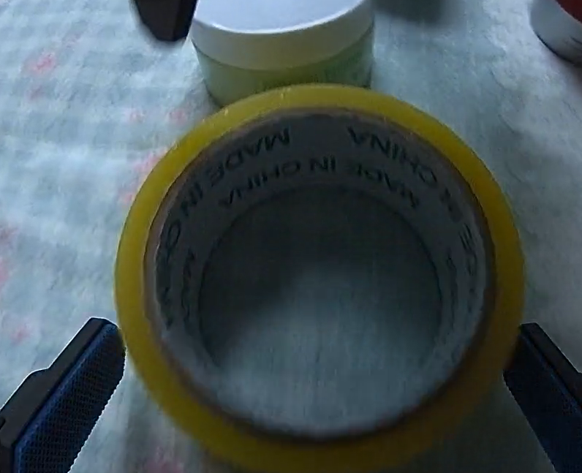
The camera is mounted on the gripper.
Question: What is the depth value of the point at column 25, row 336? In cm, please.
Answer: The point at column 25, row 336 lies at roughly 13.0 centimeters from the camera.

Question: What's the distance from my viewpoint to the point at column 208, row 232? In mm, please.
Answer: The point at column 208, row 232 has a depth from the camera of 128 millimeters.

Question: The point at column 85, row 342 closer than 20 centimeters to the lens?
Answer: Yes.

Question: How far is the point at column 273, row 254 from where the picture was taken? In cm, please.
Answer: From the viewpoint of this photo, the point at column 273, row 254 is 13.5 centimeters away.

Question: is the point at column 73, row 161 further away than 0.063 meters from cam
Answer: Yes.

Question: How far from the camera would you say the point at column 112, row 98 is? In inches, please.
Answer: Seen from the camera, the point at column 112, row 98 lies at a depth of 6.4 inches.

